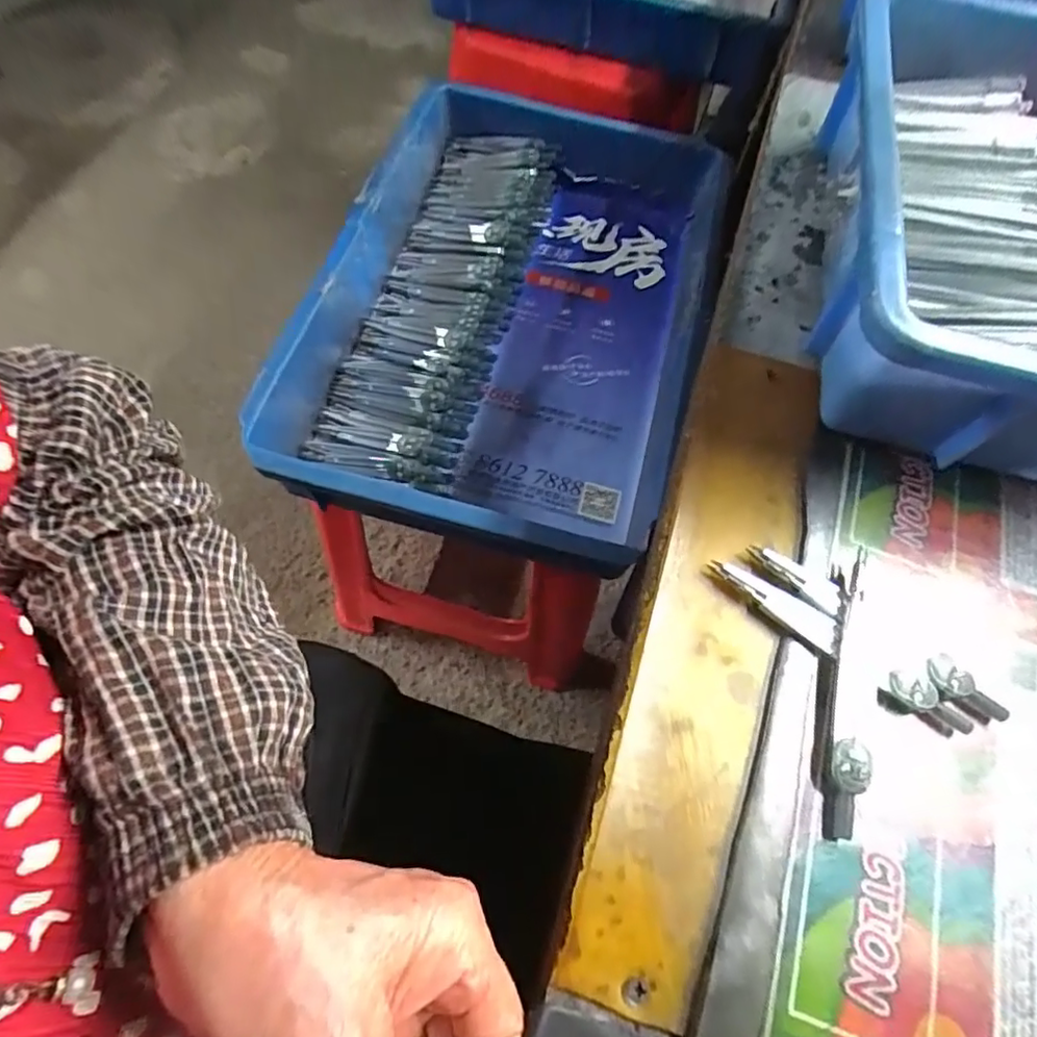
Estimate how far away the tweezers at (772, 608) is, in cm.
25.5
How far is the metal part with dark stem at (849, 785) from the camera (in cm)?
22.3
